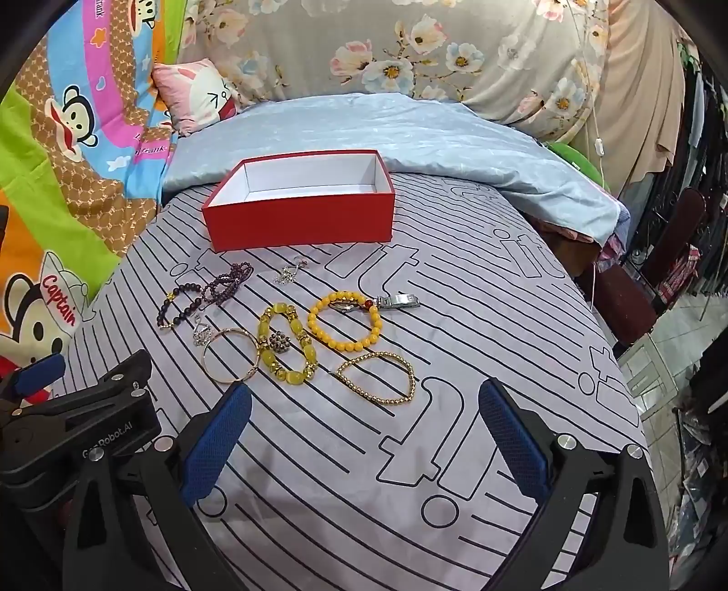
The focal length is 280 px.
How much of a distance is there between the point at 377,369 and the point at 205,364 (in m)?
0.154

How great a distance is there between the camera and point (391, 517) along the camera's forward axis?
146mm

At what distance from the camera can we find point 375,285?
29.0cm

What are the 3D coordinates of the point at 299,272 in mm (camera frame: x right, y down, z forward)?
(-73, -36, 301)

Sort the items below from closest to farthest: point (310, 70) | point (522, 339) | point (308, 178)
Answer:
point (522, 339), point (308, 178), point (310, 70)

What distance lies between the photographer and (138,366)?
11.8 cm

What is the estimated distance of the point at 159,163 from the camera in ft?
1.494

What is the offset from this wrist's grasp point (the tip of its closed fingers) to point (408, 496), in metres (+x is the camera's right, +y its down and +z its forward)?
(0.028, 0.091, 0.027)

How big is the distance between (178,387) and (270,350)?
94 mm

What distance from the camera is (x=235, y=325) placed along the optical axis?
0.251 meters

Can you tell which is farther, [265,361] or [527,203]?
[527,203]

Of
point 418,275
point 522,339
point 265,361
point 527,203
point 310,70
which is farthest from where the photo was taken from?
point 310,70

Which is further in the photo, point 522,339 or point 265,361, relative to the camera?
point 522,339

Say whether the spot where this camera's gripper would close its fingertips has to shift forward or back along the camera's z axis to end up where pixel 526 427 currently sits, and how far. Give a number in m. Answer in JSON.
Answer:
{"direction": "back", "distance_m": 0.056}

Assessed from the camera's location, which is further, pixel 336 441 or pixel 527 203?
pixel 527 203

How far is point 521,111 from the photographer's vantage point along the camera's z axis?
894 millimetres

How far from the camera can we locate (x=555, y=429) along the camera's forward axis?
0.598 ft

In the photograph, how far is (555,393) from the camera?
0.205 m

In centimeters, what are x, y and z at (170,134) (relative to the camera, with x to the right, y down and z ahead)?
(-56.3, -49.5, 55.2)

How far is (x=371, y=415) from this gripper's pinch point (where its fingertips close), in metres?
0.083

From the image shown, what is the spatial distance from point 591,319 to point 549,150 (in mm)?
1028

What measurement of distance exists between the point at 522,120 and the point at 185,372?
57.27 inches

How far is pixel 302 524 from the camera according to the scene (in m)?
0.140

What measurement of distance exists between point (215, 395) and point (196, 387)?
2.2 cm

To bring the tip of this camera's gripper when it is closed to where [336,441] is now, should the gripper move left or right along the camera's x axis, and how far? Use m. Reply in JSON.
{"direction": "left", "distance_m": 0.022}

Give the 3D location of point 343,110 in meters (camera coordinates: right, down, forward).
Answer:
(-0.079, -0.708, 0.843)

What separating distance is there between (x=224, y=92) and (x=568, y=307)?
1.299 metres
